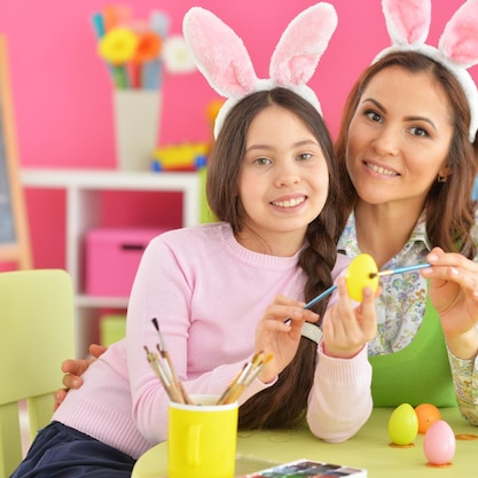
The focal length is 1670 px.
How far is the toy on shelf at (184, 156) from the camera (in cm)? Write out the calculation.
Opposite edges: (152, 157), (207, 156)
True size across the view ≈ 16.3 cm
Size in pixels = √((207 − 152)² + (157 − 156)²) = 55 px
Distance from the camera = focal length × true size ÷ size in pixels = 1670 × 16.3 ÷ 55 = 494.9 cm
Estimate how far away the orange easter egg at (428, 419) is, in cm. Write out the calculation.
Opposite edges: (424, 403), (424, 433)
True size across the view ≈ 4.4 cm
Size in pixels = 433 − 403 = 30 px
Distance from the camera = focal length × true size ÷ size in pixels = 1670 × 4.4 ÷ 30 = 244.9 cm
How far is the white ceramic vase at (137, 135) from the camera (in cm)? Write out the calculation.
Opposite edges: (137, 89), (137, 171)
True size across the view ≈ 23.9 cm
Size in pixels = 171 − 89 = 82 px
Distance from the camera = focal length × true size ÷ size in pixels = 1670 × 23.9 ÷ 82 = 486.7 cm
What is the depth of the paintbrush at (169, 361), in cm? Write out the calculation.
Opposite edges: (151, 319), (187, 404)
True size across the view ≈ 11.0 cm
Size in pixels = √((187 − 151)² + (404 − 319)²) = 92 px
Distance from the camera = focal length × true size ÷ size in pixels = 1670 × 11.0 ÷ 92 = 199.7 cm
